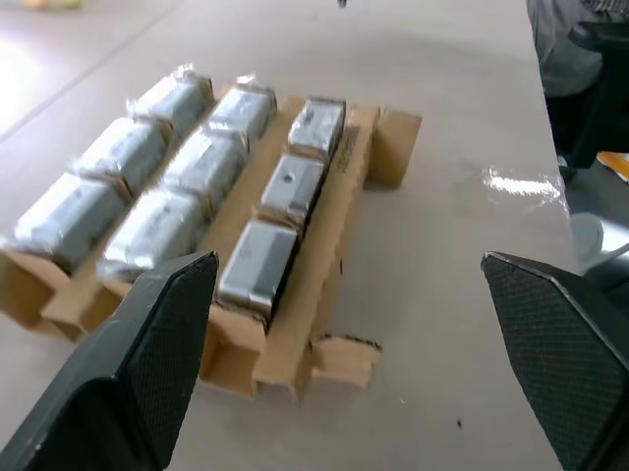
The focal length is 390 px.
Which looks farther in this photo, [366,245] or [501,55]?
[501,55]

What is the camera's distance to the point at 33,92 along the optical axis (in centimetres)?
29.4

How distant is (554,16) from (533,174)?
0.727 m

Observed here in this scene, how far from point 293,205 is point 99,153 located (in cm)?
10.0

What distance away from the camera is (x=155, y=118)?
20.8cm

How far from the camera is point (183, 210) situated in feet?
0.546

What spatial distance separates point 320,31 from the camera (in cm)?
36.9

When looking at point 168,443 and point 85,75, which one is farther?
point 85,75

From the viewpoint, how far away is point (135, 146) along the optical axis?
0.631 feet

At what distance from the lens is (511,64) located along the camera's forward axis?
13.47 inches

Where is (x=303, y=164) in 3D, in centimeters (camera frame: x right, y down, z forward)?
(-0.6, -3.6, 18.8)

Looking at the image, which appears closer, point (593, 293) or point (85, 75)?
point (593, 293)

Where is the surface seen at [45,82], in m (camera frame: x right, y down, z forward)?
(-0.215, -0.124, 0.303)

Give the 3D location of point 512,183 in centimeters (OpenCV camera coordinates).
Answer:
(12.5, -3.5, 24.6)

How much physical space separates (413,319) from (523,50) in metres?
0.314

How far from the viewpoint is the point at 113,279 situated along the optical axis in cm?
14.6

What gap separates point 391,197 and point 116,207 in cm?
15.1

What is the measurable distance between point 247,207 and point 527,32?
0.366 m

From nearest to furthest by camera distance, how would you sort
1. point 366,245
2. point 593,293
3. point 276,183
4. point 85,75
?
point 593,293, point 276,183, point 366,245, point 85,75

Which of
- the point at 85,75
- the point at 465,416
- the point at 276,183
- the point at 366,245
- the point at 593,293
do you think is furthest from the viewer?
the point at 85,75

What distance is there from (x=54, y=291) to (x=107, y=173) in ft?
0.198

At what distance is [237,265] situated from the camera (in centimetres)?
15.5

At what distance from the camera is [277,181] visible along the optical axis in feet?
0.595
